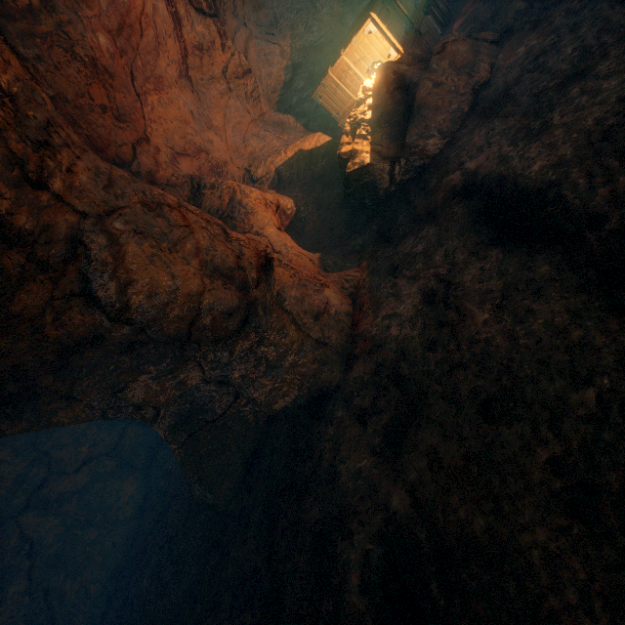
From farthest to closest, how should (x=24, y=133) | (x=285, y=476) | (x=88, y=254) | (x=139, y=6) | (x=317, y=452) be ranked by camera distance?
(x=139, y=6), (x=285, y=476), (x=317, y=452), (x=88, y=254), (x=24, y=133)

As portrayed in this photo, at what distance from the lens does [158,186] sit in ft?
16.3

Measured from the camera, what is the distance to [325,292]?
14.6ft

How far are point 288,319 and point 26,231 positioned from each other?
2634mm

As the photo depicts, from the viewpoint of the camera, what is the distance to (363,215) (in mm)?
6207

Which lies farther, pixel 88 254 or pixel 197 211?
pixel 197 211

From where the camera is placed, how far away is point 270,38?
809cm

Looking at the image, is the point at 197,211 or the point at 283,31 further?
the point at 283,31

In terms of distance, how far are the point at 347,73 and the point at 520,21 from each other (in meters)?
3.18

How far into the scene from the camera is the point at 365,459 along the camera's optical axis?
3.08 m

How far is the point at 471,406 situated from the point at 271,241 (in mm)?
3721

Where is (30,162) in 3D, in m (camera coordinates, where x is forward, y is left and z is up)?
(2.59, 2.33, 1.24)

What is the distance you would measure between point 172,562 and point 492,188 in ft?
24.0

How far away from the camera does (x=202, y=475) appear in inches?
195

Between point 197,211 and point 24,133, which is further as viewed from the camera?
point 197,211

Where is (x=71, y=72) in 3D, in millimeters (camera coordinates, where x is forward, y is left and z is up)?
(3635, 2800, 2789)

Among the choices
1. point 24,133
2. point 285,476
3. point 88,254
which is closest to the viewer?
point 24,133

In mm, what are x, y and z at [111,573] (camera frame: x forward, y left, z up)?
(6984, 4485, -5839)

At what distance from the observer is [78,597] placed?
6.78 metres

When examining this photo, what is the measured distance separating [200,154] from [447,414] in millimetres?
6683

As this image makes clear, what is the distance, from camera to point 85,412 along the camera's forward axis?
467 centimetres

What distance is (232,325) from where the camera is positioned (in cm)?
388

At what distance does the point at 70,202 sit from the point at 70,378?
267 centimetres
